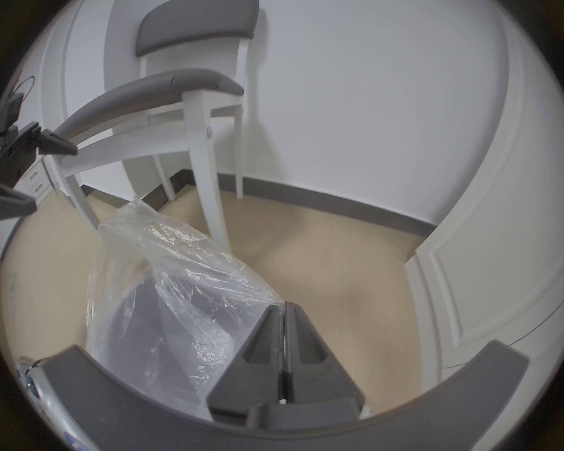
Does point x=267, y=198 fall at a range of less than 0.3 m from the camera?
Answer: no
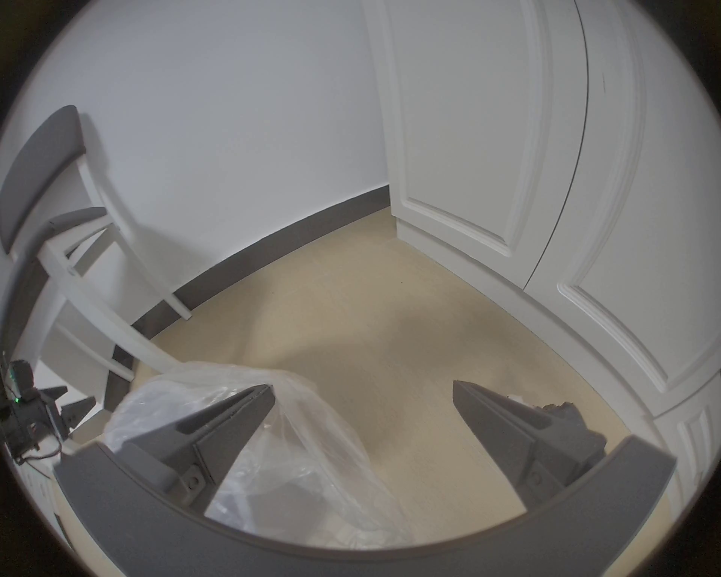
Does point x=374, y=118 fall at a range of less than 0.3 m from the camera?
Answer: no
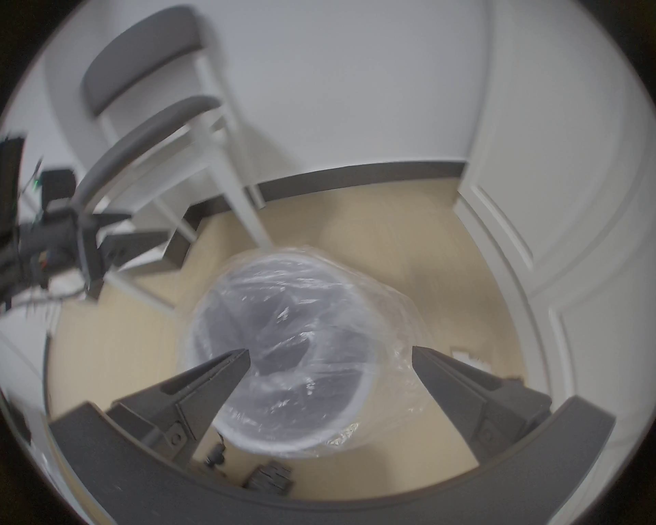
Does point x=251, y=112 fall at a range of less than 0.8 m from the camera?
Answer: yes
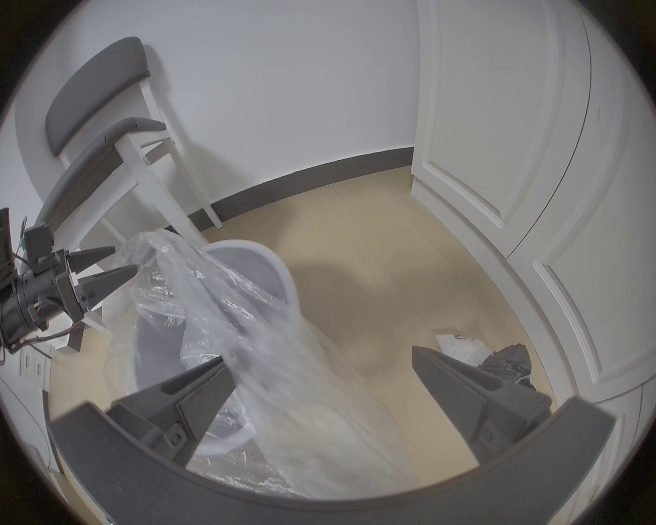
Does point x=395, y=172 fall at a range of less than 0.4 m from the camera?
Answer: no
